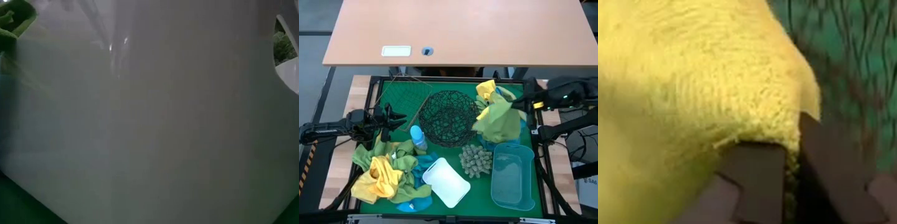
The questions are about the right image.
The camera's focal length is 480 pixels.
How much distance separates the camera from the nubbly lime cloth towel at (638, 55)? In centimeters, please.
The camera is 11.5cm from the nubbly lime cloth towel at (638, 55).
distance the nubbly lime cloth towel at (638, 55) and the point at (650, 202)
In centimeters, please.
Best guess: 3.5cm.
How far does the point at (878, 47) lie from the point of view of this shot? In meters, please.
About 0.549m from the camera.
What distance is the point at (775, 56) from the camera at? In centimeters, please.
That's 11.1cm.
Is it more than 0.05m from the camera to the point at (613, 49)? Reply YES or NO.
YES
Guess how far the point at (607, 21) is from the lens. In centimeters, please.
I'd estimate 12.5cm.
